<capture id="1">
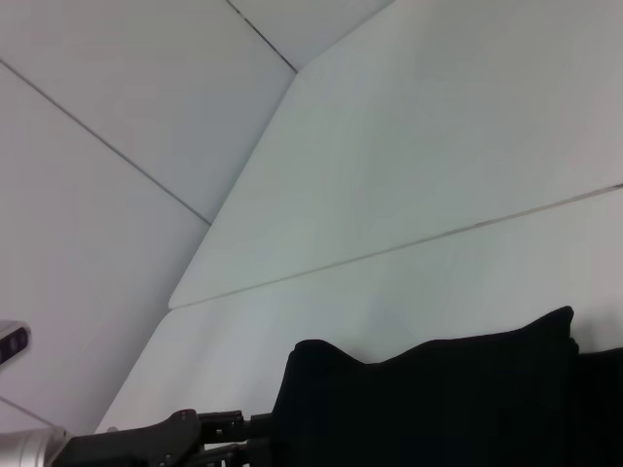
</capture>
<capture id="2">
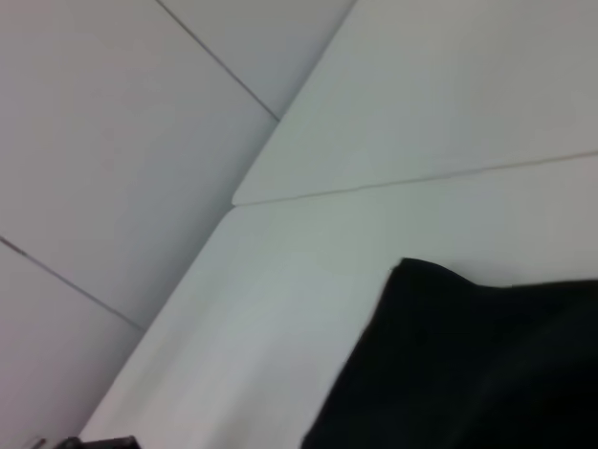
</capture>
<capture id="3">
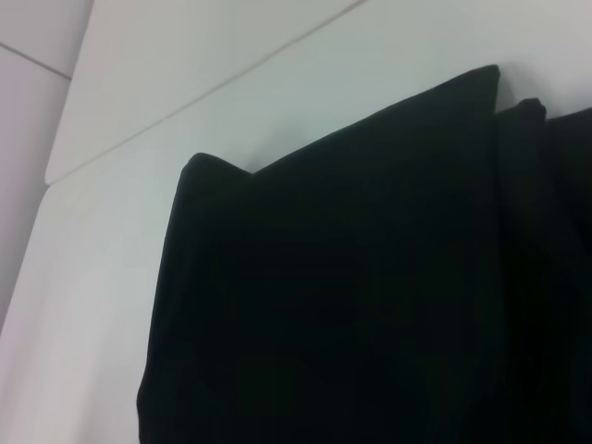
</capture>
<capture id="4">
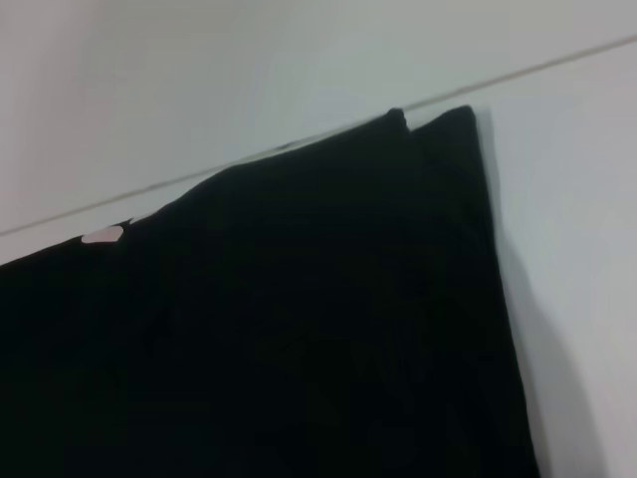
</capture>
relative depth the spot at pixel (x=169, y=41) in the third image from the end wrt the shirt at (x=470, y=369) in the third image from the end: 49.1 cm
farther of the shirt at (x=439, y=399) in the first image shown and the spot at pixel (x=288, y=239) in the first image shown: The spot at pixel (x=288, y=239) in the first image shown
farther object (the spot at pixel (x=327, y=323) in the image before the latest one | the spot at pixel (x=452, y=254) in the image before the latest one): The spot at pixel (x=327, y=323) in the image before the latest one
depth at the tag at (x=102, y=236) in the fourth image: 41.8 cm
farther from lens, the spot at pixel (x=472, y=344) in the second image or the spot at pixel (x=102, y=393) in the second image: The spot at pixel (x=102, y=393) in the second image
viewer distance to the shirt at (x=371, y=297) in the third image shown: 26.0 cm
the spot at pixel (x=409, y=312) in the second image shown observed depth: 40.9 cm
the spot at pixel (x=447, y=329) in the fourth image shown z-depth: 25.9 cm
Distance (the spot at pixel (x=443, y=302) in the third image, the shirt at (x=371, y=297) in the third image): 3.8 cm
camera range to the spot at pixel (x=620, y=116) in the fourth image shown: 28.1 cm
